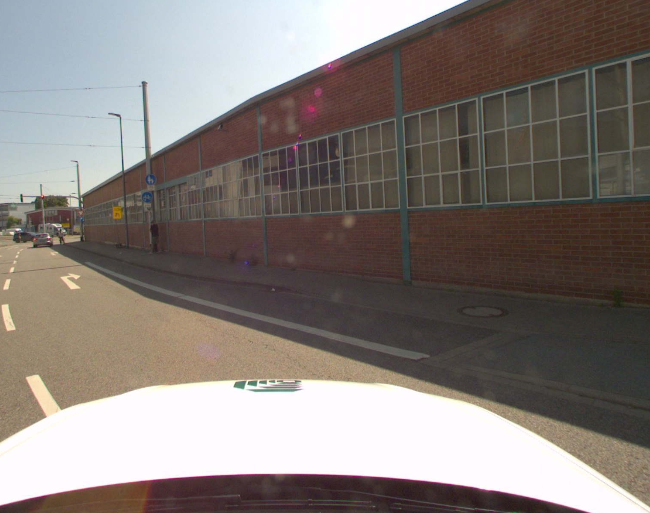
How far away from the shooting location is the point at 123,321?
6.81 metres

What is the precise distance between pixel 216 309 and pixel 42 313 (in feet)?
11.8

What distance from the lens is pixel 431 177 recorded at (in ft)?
29.4

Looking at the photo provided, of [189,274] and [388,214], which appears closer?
[388,214]

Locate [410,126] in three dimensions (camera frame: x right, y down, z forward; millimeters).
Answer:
(1791, -2825, 9273)

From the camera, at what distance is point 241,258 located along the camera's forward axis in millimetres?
14351

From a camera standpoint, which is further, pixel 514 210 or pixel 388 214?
pixel 388 214

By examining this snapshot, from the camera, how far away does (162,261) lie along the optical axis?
1635 cm

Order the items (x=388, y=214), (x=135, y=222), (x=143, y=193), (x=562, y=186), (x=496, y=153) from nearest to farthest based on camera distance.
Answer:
(x=562, y=186) < (x=496, y=153) < (x=388, y=214) < (x=143, y=193) < (x=135, y=222)

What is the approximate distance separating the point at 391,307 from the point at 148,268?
10.9 meters

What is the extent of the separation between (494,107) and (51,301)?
10.1m

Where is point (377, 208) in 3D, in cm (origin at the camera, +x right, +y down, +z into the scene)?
(112, -110, 981)

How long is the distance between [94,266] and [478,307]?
16174 mm

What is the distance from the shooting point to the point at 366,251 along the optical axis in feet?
33.5

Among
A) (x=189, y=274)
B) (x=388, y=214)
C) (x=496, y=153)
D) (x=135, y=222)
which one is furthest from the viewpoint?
(x=135, y=222)

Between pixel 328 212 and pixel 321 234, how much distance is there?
24.6 inches

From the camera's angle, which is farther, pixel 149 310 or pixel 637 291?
pixel 149 310

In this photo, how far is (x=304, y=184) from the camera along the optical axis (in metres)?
12.2

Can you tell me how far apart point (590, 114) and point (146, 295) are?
9.16 meters

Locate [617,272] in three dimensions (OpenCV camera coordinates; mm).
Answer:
(4243, 196, 6969)

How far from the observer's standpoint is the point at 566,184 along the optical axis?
24.4 feet

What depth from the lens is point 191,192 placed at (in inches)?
693

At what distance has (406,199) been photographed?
363 inches
